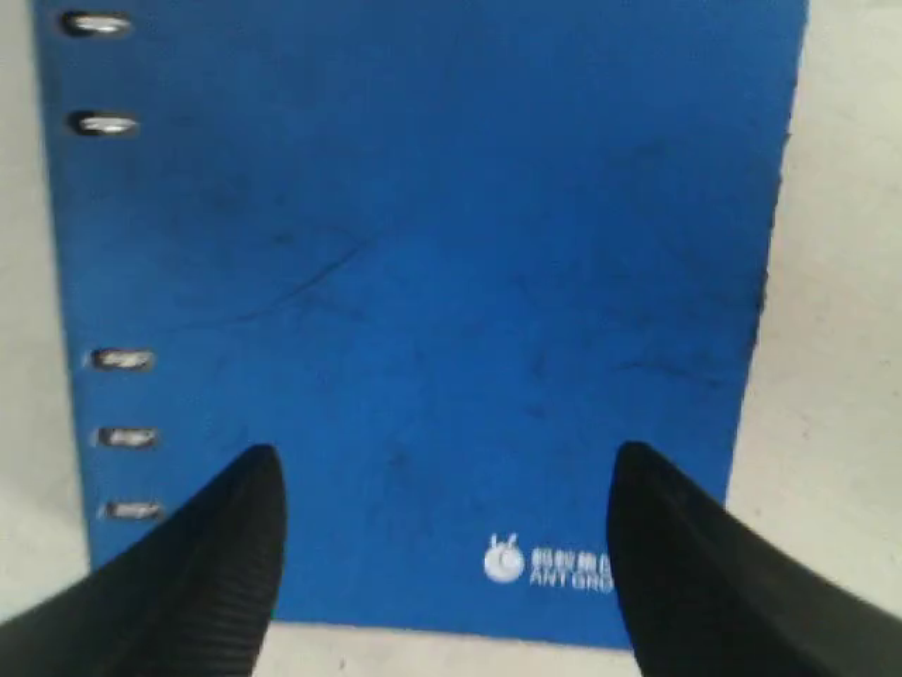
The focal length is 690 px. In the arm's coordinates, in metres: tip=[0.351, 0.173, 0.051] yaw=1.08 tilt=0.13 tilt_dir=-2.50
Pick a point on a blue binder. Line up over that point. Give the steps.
Blue binder: at (430, 247)
Spot straight below the gripper: (470, 374)
Gap right in the picture ~ -0.011 m
Gap up in the picture ~ 0.031 m
Picture right, in the arm's axes = (cos(yaw), sin(yaw)) = (cos(1.08), sin(1.08)) = (0.471, 0.882)
Picture up, in the arm's axes = (-sin(yaw), cos(yaw)) = (-0.882, 0.471)
Move = gap right * picture right + gap up * picture up = -0.011 * (0.471, 0.882) + 0.031 * (-0.882, 0.471) = (-0.033, 0.005) m
New position = tip + move = (0.351, 0.173) + (-0.033, 0.005) = (0.318, 0.178) m
Distance to move = sqrt((-0.033)**2 + 0.005**2) = 0.033 m
Already lined up (within 0.02 m)? 0.033 >= 0.02, so no
